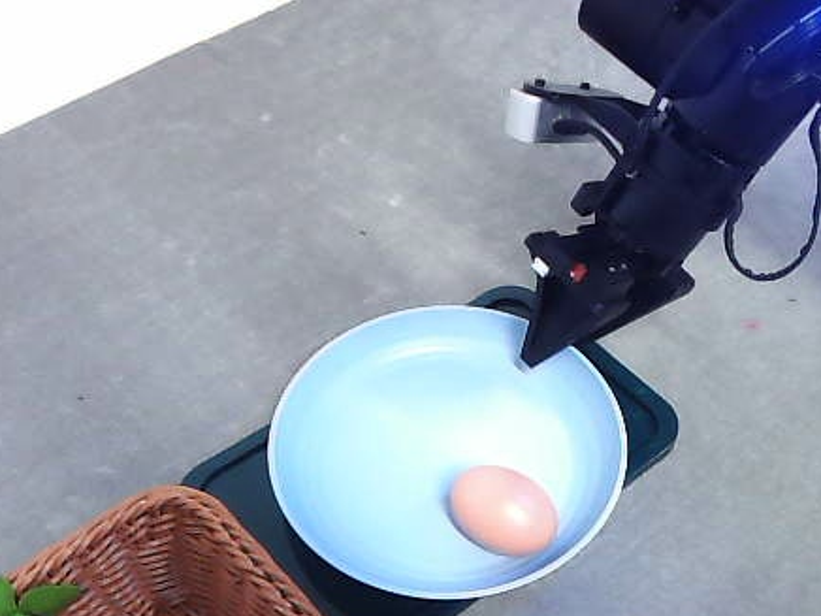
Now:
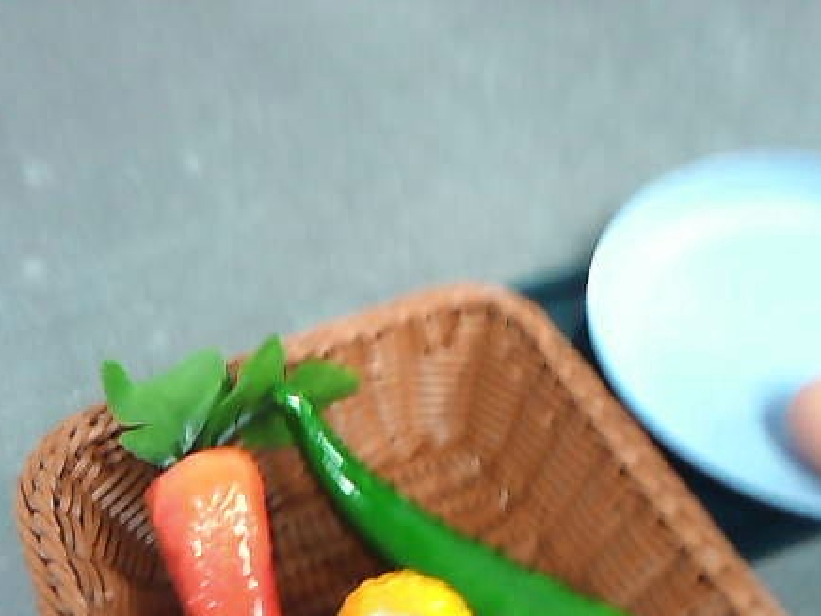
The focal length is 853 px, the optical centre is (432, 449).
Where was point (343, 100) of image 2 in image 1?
[67, 307]
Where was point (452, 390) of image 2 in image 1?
[168, 567]
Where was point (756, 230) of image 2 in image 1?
[408, 362]
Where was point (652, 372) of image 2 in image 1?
[335, 504]
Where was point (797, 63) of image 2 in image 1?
[440, 197]
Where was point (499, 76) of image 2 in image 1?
[199, 257]
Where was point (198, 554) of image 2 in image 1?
out of view
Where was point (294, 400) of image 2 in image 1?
out of view
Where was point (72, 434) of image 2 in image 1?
out of view
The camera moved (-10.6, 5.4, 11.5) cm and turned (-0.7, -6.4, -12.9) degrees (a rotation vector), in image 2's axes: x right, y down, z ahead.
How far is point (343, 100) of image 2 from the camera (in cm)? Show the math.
Same point in image 1: (67, 307)
Lens distortion: small
With the camera's turn undone = (67, 307) rotated by (0.7, 6.4, 12.9) degrees = (213, 237)
Parallax in y = 237 − 100 = 137 px
Pixels from centre = 237 − 449 = -212 px
Depth = (focal length × move down − pixels from centre × move ahead) / parallax = (853 × 5.4 − (-212) × 11.5) / 137 = (4606.2 − (-2438)) / 137 = 7044.2 / 137 = 51.4 cm
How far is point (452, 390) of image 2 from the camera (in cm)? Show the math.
Same point in image 1: (168, 567)
Lens distortion: small
With the camera's turn undone = (168, 567) rotated by (0.7, 6.4, 12.9) degrees = (251, 504)
Parallax in x = 251 − 452 = -201 px
Pixels from centre = 251 − 432 = -181 px
Depth = (focal length × move right − pixels from centre × move ahead) / parallax = (853 × (-10.6) − (-181) × 11.5) / (-201) = (-9041.8 − (-2081.5)) / (-201) = -6960.3 / (-201) = 34.6 cm
